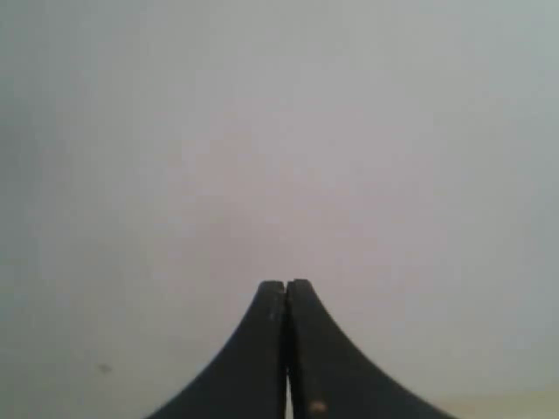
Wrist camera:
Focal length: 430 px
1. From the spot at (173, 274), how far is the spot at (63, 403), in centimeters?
Just about 28.8 cm.
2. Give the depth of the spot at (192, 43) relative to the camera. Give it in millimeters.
That's 554 mm.
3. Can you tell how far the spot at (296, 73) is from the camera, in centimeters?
That's 55.2 cm.
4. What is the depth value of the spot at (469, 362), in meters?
Roughly 0.619 m.
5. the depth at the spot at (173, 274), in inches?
24.7 in.
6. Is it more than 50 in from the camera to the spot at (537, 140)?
No
